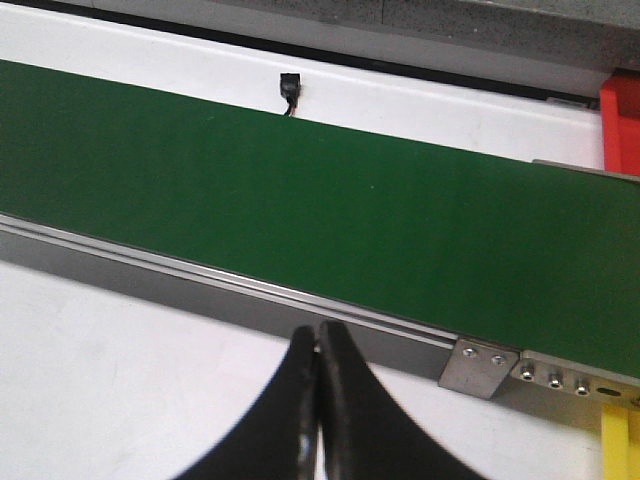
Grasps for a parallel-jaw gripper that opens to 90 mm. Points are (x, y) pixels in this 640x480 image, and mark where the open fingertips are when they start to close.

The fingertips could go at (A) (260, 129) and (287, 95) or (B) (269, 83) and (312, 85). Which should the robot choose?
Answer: B

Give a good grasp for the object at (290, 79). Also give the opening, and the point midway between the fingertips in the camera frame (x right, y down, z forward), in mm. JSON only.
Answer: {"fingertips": [[271, 91], [309, 91]], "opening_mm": 39, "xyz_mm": [-28, -143, 516]}

